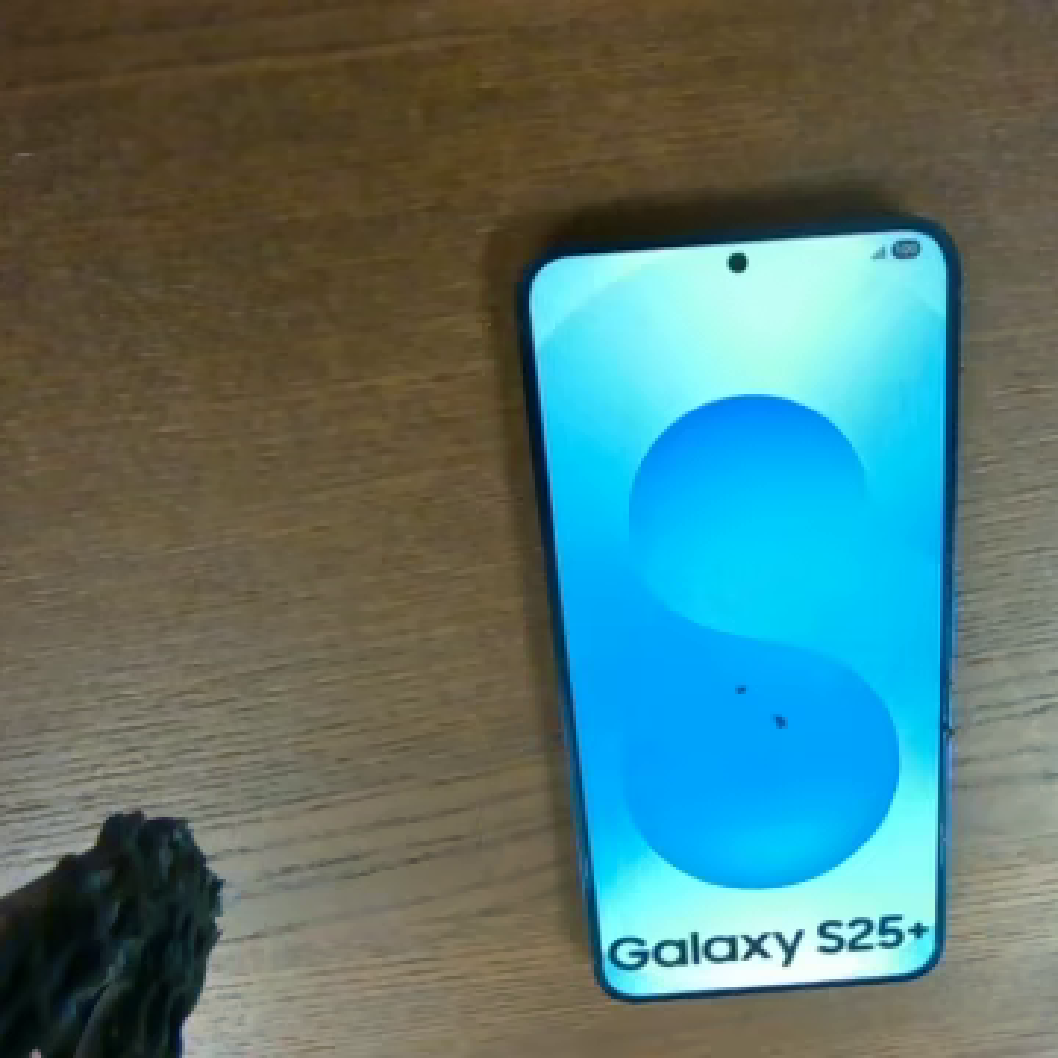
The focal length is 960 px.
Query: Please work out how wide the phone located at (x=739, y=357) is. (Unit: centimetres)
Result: 7.4cm.
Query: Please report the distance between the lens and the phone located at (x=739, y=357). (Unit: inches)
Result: 6.5in.
